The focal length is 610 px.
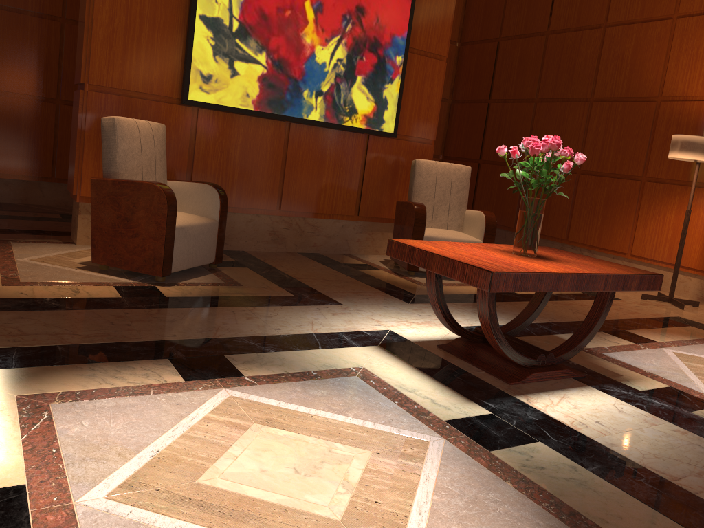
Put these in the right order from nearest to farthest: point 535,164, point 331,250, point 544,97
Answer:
point 535,164, point 331,250, point 544,97

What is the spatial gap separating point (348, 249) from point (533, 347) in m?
2.95

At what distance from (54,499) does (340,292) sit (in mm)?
2713

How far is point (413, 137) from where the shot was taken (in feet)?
19.2

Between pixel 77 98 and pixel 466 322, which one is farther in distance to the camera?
pixel 77 98

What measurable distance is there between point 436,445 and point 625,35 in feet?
19.2

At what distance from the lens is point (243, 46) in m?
4.76

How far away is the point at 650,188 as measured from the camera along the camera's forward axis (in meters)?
6.12

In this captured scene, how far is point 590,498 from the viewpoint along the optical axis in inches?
71.1

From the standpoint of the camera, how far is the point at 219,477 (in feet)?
5.44

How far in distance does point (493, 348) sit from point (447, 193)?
100 inches

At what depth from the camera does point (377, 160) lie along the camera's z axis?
5667mm

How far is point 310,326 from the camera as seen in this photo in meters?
3.21

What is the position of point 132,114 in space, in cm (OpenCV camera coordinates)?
(-162, -92, 449)

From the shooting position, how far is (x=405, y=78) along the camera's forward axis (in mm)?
5662

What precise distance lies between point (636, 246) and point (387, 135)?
9.32ft

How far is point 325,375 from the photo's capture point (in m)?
2.53

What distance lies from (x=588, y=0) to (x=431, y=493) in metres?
6.60

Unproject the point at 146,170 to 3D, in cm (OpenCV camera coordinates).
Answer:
(-136, -45, 402)

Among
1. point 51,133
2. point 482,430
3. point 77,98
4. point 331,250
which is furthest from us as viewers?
point 51,133

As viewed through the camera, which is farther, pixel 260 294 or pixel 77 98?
pixel 77 98

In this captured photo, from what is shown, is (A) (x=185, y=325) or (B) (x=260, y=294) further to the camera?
(B) (x=260, y=294)

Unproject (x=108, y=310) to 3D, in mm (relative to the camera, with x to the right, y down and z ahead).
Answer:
(-1205, 351, 3020)
